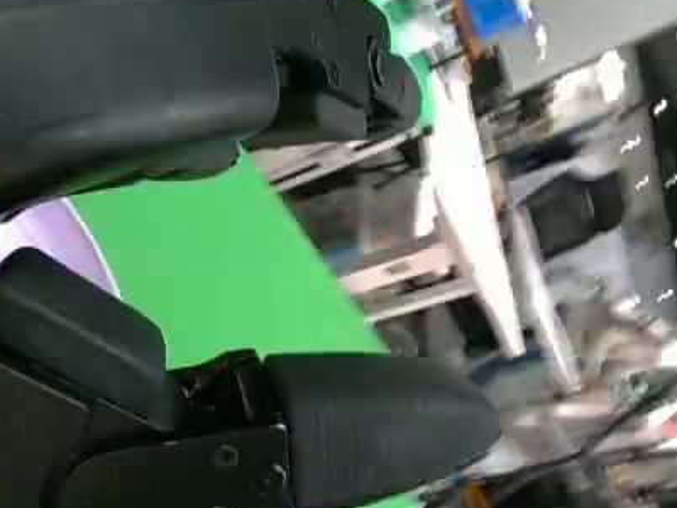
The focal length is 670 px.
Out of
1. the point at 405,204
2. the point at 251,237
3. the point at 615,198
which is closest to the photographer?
the point at 251,237

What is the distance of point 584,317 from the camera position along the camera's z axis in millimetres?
2609

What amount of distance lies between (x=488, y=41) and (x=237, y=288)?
2.542 ft

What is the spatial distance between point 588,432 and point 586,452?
0.095 meters

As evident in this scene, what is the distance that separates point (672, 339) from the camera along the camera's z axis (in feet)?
7.534

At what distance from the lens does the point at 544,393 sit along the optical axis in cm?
284.9

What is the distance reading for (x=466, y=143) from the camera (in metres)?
1.647

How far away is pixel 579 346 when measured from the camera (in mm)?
2666

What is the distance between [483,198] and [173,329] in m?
1.392

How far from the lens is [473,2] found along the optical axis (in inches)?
41.93

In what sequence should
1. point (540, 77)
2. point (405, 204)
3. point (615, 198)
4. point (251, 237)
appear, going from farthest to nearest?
point (615, 198)
point (405, 204)
point (540, 77)
point (251, 237)

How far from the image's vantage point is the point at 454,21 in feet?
3.673

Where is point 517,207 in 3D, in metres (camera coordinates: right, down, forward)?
(0.828, -0.213, 3.203)

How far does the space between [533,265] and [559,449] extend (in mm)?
779

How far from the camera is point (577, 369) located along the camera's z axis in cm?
274.7

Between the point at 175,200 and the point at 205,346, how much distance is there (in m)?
0.103

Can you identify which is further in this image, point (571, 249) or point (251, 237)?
point (571, 249)

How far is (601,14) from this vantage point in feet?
4.420

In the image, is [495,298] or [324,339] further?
[495,298]

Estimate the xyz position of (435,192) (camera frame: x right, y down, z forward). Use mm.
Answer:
(169, -107, 1204)

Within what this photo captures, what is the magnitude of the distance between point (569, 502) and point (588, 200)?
140.6 centimetres

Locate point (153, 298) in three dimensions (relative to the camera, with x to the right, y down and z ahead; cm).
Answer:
(-11.0, 2.7, 38.8)
